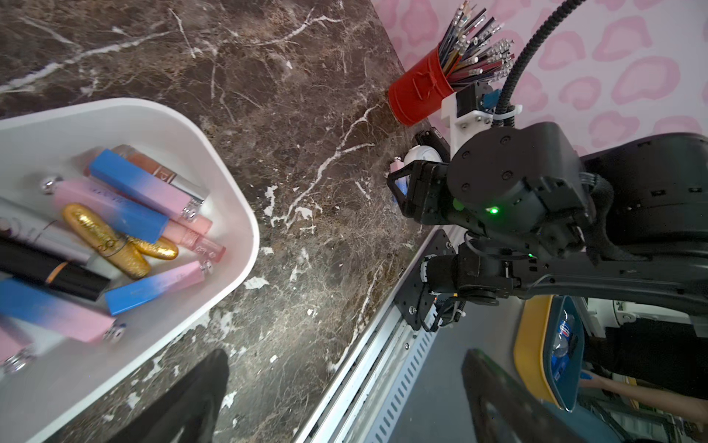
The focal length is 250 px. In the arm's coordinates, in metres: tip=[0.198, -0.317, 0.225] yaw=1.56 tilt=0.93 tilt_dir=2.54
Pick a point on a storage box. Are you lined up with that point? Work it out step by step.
Storage box: pixel (75, 371)
Spot straight below the gripper: (223, 317)
Gap right in the picture ≈ -0.103 m
Gap up in the picture ≈ -0.031 m
Picture right, in the arm's axes = (cos(yaw), sin(yaw)) = (cos(1.56), sin(1.56)) = (0.011, 1.000)
Picture up, in the arm's axes = (-sin(yaw), cos(yaw)) = (-1.000, 0.011)
Move = gap right * picture right + gap up * picture up = -0.103 * (0.011, 1.000) + (-0.031) * (-1.000, 0.011) = (0.030, -0.103) m
Goal = tip + move = (0.198, -0.317) + (0.030, -0.103) = (0.228, -0.420) m
Distance to move = sqrt(0.030^2 + (-0.103)^2) = 0.107 m
Lined up (within 0.02 m)? 0.107 >= 0.02, so no
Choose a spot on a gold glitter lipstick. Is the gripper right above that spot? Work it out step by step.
Gold glitter lipstick: pixel (163, 250)
Spot straight below the gripper: (223, 317)
Gap right in the picture ≈ -0.061 m
Gap up in the picture ≈ 0.059 m
Picture right, in the arm's axes = (cos(yaw), sin(yaw)) = (cos(1.56), sin(1.56)) = (0.011, 1.000)
Picture up, in the arm's axes = (-sin(yaw), cos(yaw)) = (-1.000, 0.011)
Move = gap right * picture right + gap up * picture up = -0.061 * (0.011, 1.000) + 0.059 * (-1.000, 0.011) = (-0.060, -0.060) m
Goal = tip + move = (0.198, -0.317) + (-0.060, -0.060) = (0.138, -0.377) m
Distance to move = sqrt((-0.060)^2 + (-0.060)^2) = 0.085 m
Lined up (within 0.02 m)? 0.085 >= 0.02, so no
